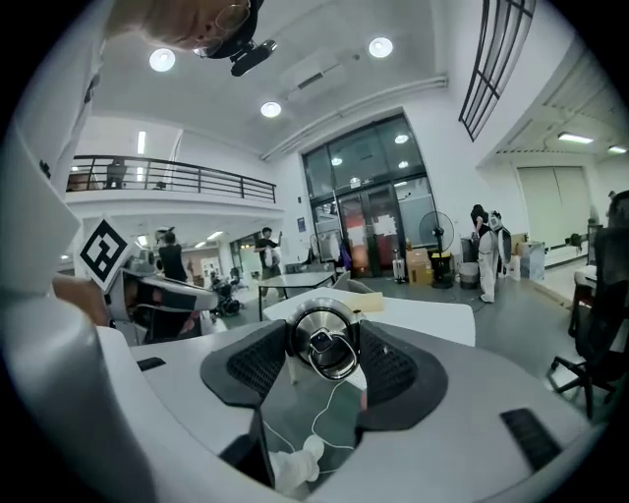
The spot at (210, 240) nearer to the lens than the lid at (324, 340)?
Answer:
No.
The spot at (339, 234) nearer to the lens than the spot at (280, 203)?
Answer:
Yes.
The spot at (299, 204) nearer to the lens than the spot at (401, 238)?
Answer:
No.
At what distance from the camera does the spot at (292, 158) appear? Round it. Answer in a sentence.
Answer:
The image puts the spot at (292, 158) at a depth of 4.7 m.
